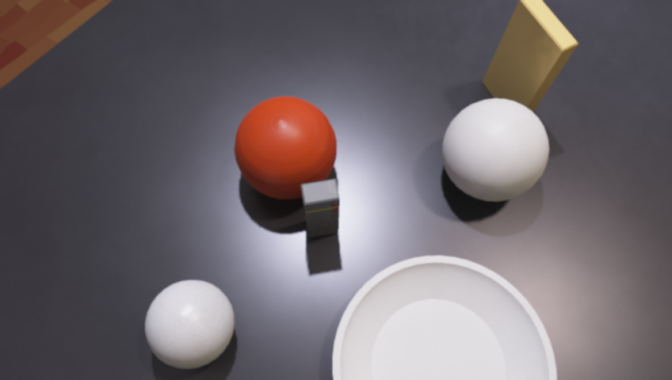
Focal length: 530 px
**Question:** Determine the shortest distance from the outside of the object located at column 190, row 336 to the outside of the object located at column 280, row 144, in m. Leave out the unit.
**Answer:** 0.055

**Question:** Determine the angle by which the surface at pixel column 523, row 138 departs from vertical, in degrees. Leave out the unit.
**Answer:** 69

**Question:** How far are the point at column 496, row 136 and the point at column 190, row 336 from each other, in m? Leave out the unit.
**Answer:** 0.177

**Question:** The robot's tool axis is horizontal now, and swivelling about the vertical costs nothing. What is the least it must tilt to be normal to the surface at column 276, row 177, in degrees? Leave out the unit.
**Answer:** 28

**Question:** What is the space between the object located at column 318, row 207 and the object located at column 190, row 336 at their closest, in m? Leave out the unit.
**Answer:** 0.055

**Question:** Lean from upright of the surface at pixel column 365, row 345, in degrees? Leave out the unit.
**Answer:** 55

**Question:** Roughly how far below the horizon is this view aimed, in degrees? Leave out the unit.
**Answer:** 67

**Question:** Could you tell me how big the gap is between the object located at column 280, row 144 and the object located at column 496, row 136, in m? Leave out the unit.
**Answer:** 0.059

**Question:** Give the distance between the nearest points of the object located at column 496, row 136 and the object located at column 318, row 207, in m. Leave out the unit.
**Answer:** 0.064

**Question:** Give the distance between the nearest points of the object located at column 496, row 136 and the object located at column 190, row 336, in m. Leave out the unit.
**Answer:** 0.136

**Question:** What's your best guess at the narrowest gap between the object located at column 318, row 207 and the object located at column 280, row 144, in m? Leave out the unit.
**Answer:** 0.006

